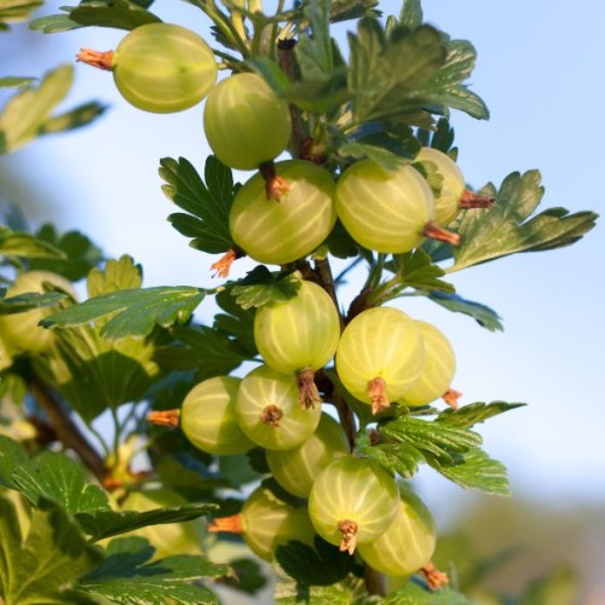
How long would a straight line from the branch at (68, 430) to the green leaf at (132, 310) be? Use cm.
9.4
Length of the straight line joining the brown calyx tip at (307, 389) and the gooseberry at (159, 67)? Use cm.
6.4
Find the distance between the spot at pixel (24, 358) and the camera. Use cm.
31.4
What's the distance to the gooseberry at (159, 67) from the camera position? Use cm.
23.7
